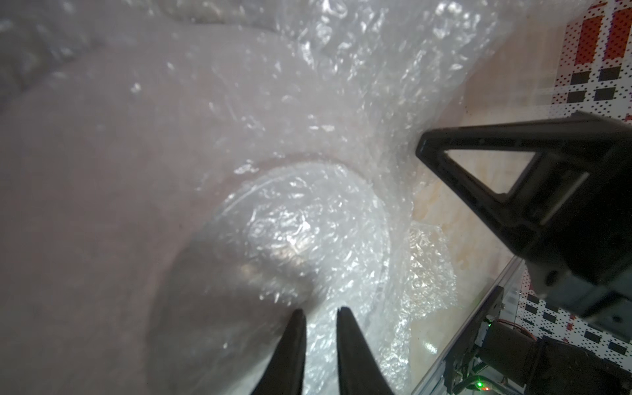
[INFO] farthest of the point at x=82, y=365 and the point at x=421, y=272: point at x=421, y=272
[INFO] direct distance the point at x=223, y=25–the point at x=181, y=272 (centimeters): 7
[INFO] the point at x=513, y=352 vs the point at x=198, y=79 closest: point at x=198, y=79
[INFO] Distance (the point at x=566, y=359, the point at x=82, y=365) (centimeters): 45
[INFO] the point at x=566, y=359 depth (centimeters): 27
